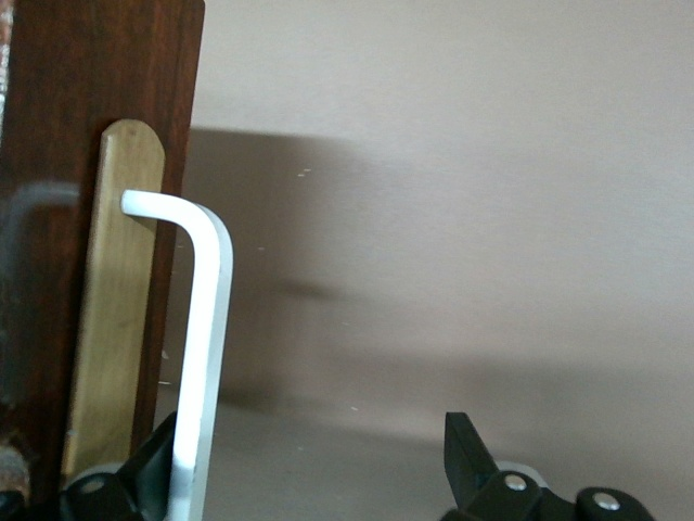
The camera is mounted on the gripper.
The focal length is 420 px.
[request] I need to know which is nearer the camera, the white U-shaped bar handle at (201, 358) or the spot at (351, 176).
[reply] the white U-shaped bar handle at (201, 358)
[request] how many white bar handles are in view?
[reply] there's one white bar handle.
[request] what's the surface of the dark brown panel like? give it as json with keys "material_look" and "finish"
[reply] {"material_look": "dark wood grain", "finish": "glossy"}
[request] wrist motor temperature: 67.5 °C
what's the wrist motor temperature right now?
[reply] the wrist motor is at 67.5 °c.
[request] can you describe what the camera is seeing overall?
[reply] a dark brown wooden panel stands on the left, with a lighter wood strip and a white curved bar handle on it. behind it is a plain pale surface with soft shadows and a few small specks. black gripper parts poke in along the bottom edge.
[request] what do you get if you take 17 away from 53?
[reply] 53 minus 17 is 36.
